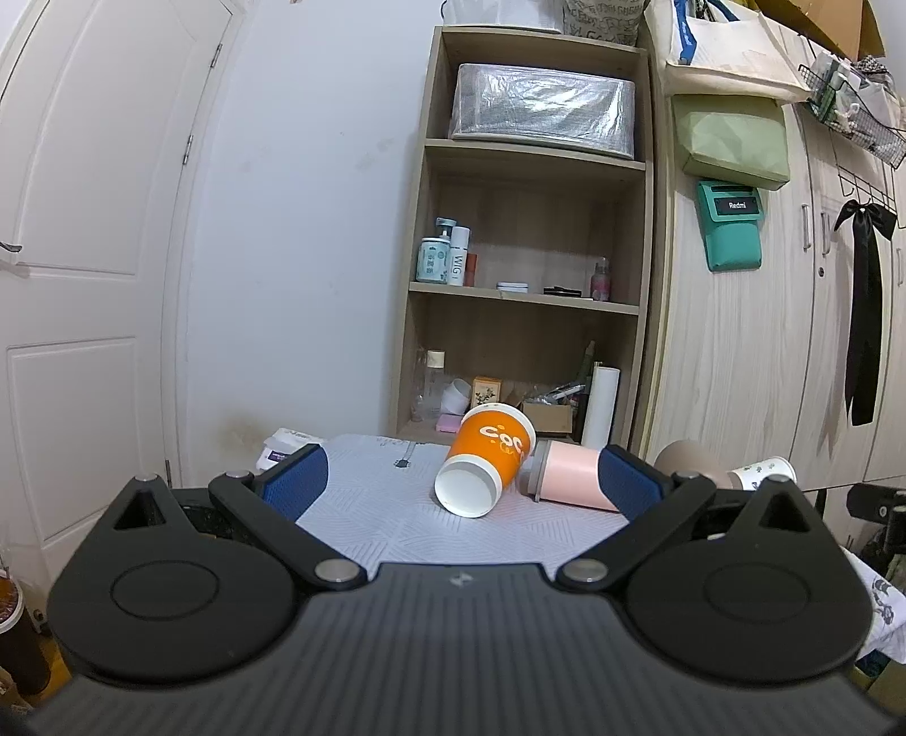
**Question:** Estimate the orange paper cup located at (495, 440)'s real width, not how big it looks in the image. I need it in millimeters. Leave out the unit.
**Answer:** 70

